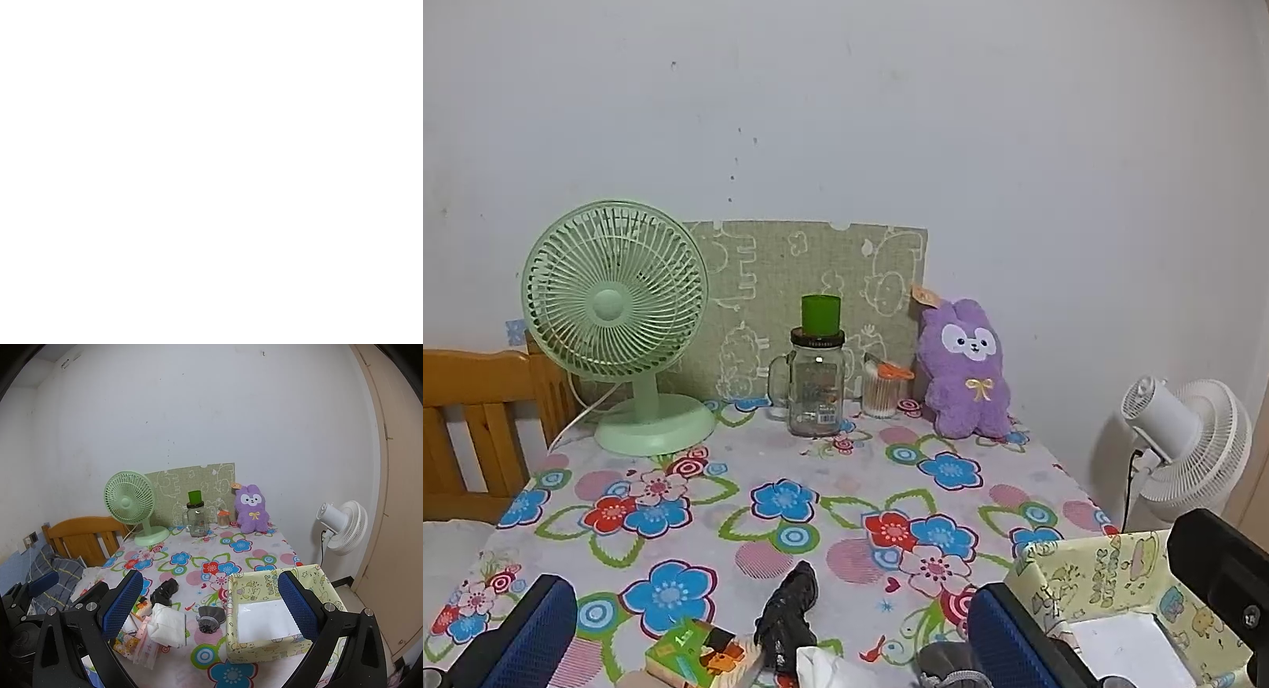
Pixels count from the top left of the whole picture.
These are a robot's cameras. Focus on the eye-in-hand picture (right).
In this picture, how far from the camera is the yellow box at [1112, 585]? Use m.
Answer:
0.321m
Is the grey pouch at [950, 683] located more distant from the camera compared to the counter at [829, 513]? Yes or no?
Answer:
no
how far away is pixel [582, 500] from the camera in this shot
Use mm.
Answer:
466mm
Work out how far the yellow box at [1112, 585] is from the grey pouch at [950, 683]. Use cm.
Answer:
17.1cm
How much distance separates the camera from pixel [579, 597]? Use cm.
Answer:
32.7cm
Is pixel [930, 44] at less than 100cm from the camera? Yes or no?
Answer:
yes
